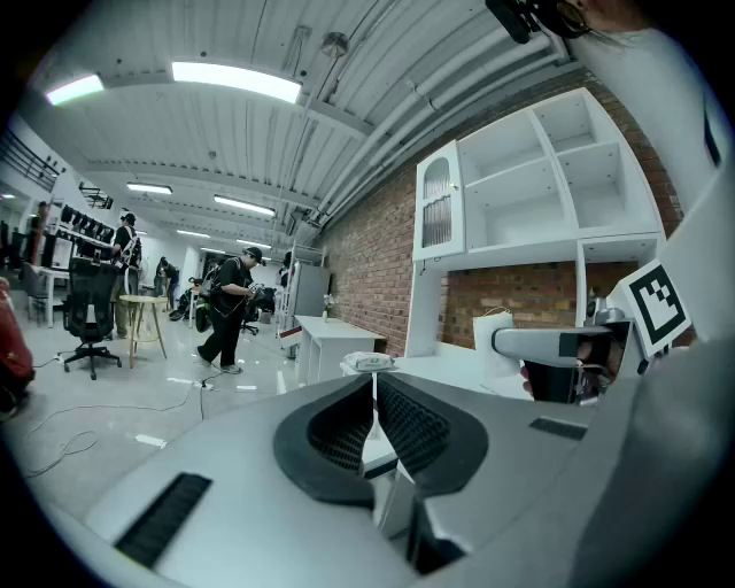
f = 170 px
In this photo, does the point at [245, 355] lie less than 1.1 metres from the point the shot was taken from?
no
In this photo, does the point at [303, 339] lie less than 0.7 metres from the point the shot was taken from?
no
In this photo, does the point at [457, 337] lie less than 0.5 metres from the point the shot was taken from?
no
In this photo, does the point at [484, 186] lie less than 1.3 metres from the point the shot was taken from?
yes
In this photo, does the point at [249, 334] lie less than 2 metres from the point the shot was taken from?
no
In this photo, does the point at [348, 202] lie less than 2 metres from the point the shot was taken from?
no
